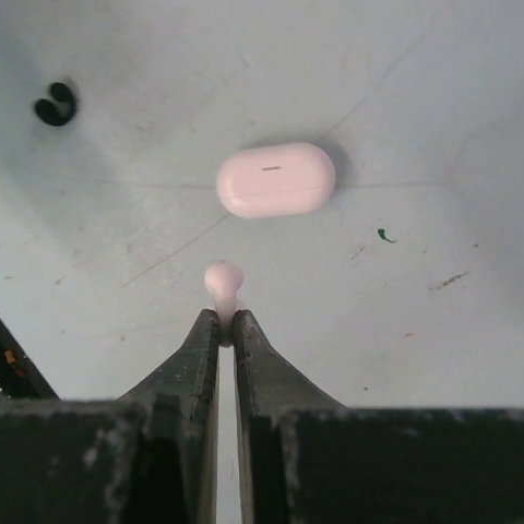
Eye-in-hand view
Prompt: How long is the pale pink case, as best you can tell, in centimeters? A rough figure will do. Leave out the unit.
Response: 7

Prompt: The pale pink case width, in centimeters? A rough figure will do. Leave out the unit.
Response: 4

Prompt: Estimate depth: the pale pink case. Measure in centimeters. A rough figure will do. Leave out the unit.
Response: 26

